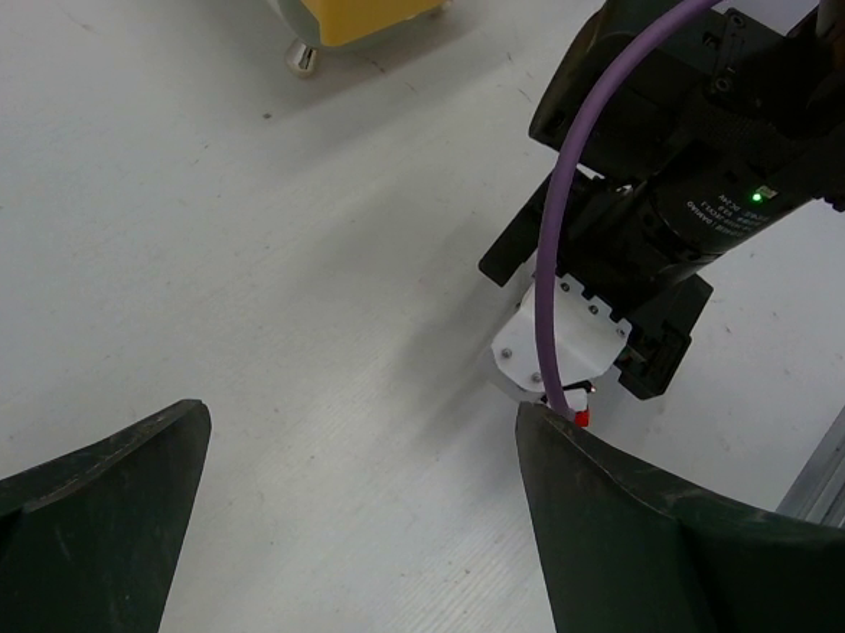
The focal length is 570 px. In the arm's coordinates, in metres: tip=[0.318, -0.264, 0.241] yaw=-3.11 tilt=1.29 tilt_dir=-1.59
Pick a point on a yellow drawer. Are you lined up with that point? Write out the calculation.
Yellow drawer: at (343, 28)
Where the gripper would land if lowered vertically: (309, 517)
Offset right in the picture ≈ -0.001 m
Offset up in the picture ≈ 0.282 m
Picture right, in the arm's axes = (cos(yaw), sin(yaw)) = (cos(-3.11), sin(-3.11)) = (-1.000, -0.032)
Picture up, in the arm's axes = (-sin(yaw), cos(yaw)) = (0.032, -1.000)
Move = offset right · picture right + offset up · picture up = -0.001 · (-1.000, -0.032) + 0.282 · (0.032, -1.000) = (0.010, -0.282) m
New position = tip + move = (0.318, -0.264) + (0.010, -0.282) = (0.328, -0.546) m
Distance to move = √(0.010² + (-0.282)²) = 0.282 m
Lined up (within 0.02 m)? 0.282 ≥ 0.02, so no
